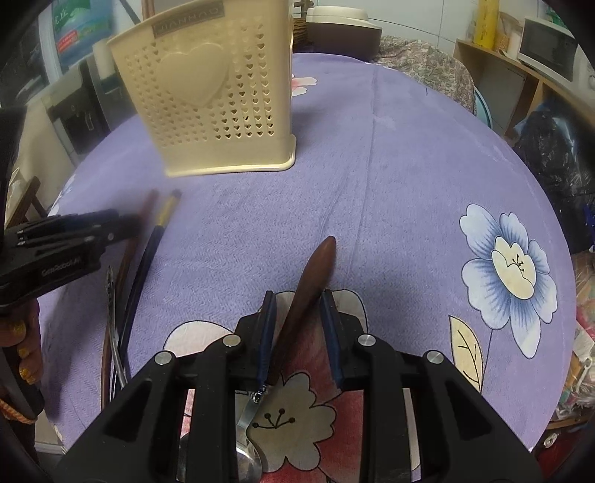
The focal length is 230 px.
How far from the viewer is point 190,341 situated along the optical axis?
4.53 inches

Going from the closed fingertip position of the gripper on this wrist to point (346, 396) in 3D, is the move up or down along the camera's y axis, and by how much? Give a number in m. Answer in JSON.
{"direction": "down", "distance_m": 0.045}

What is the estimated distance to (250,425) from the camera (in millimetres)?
89

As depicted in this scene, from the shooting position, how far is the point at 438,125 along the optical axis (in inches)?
9.91

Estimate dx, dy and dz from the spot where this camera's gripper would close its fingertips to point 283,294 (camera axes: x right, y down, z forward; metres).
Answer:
(-0.010, -0.005, 0.003)

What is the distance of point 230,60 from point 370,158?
0.497 feet

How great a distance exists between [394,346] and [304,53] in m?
0.570

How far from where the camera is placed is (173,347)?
0.368ft

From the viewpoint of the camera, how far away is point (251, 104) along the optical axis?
0.467ft

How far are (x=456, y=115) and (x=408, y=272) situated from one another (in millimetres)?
342

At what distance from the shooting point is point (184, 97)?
0.429 feet

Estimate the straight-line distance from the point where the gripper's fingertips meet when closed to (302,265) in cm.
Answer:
2.5

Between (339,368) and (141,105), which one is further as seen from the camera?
(141,105)

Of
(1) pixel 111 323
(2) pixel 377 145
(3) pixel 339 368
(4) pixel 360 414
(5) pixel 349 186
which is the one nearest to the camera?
(3) pixel 339 368

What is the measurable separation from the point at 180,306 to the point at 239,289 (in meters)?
0.041

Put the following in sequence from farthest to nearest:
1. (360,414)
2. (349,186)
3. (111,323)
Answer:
(349,186) > (111,323) > (360,414)

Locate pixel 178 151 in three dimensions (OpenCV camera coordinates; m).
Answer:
(-0.109, -0.080, 0.177)

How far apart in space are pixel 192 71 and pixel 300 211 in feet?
0.433

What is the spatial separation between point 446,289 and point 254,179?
172mm

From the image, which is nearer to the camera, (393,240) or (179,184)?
(393,240)

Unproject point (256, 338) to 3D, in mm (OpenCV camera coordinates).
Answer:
(-15, 36, 78)

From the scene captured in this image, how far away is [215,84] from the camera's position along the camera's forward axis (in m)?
0.125

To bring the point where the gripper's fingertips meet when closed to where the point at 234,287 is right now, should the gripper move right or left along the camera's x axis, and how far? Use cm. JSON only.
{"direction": "left", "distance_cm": 4.1}

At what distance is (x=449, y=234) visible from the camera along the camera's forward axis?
151 mm

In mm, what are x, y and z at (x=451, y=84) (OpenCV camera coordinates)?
(495, -504, 485)

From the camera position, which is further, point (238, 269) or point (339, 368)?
point (238, 269)

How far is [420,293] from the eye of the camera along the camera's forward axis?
128 mm
